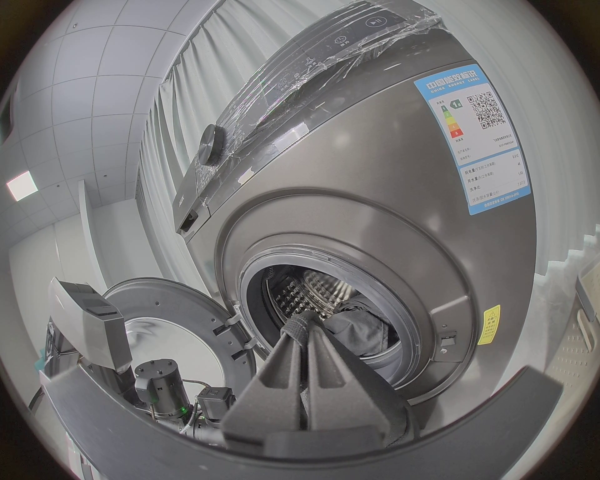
What distance is pixel (403, 342) from the camera at? [m] Just the number. -> 0.152
how far away is pixel (263, 244) from the camera in this shot
[m] Just the number. -> 0.225
Pixel (221, 99) and pixel (442, 179): which is further from the camera? -> pixel (221, 99)
Who's farther from the camera here, pixel (412, 352) or pixel (306, 93)? -> pixel (412, 352)
distance pixel (412, 352) and pixel (263, 244)
[m] Just the number. -> 0.243
Estimate the true distance between pixel (221, 99) and pixel (403, 342). [m] Just the number. -> 1.369
Need depth of pixel (233, 174) from the camera. [m] Just the number. -> 0.193
